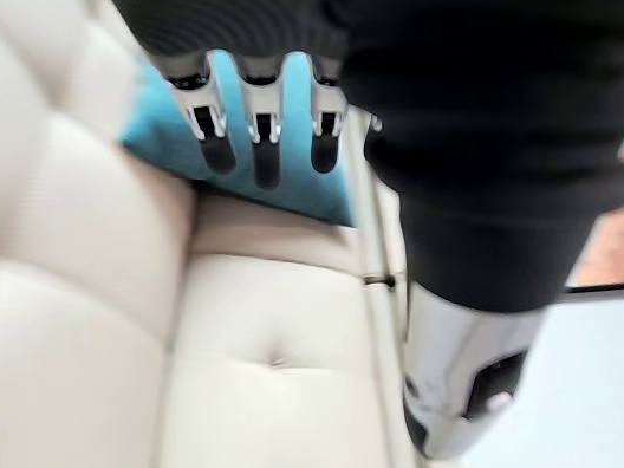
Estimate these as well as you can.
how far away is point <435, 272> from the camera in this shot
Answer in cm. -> Approx. 6.6 centimetres.
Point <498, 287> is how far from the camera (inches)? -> Approx. 2.4 inches.
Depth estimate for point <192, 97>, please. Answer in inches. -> Approx. 5.9 inches.
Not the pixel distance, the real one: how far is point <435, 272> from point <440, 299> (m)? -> Approx. 0.006 metres.
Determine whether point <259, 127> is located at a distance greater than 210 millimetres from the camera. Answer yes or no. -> No.
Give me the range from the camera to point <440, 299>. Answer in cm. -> Approx. 6.9 centimetres.
